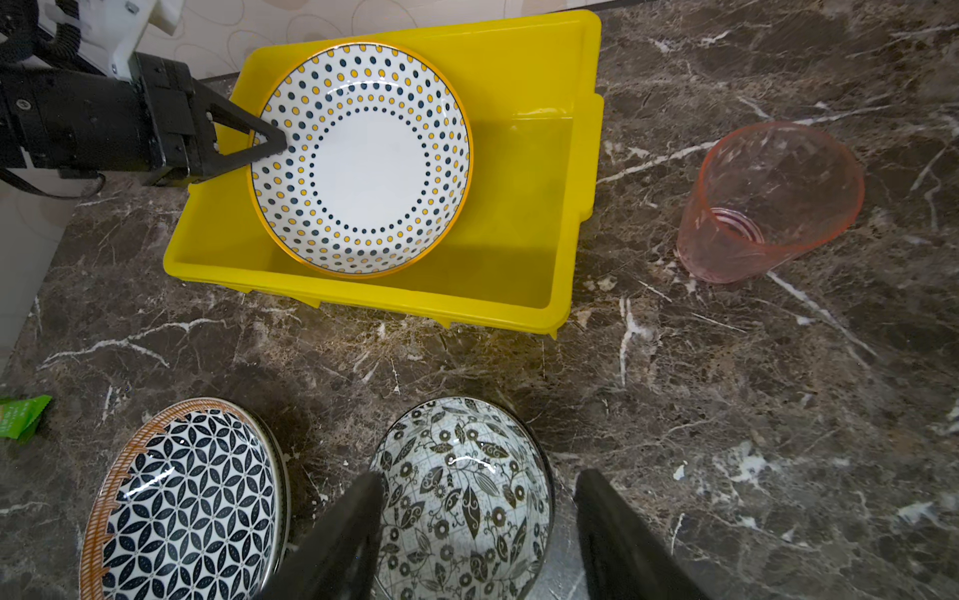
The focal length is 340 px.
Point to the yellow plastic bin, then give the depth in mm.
<518, 218>, 336 millimeters

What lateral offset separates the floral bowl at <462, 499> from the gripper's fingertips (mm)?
Roughly 10 millimeters left.

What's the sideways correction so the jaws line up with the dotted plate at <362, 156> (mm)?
It comes to 110 millimeters left.

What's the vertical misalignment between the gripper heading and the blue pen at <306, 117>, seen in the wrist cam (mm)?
I can't find the blue pen in this picture.

